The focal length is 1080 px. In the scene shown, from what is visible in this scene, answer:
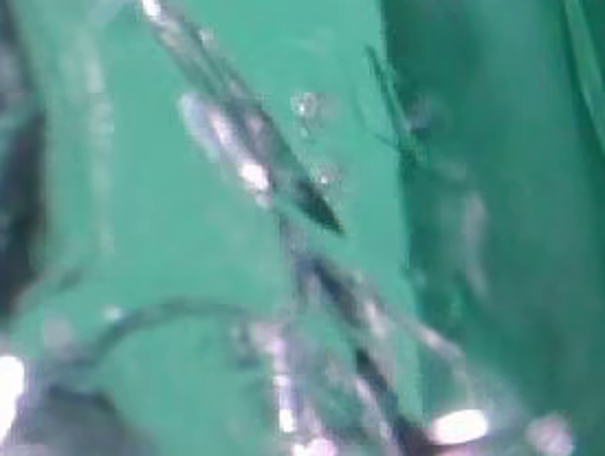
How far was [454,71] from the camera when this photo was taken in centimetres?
40.6

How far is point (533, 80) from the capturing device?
0.415m

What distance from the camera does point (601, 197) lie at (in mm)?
410

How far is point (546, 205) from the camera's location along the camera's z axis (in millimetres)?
407

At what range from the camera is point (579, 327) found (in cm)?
40.4

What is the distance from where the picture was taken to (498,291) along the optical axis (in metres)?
0.395

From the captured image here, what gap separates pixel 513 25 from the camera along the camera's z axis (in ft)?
1.370
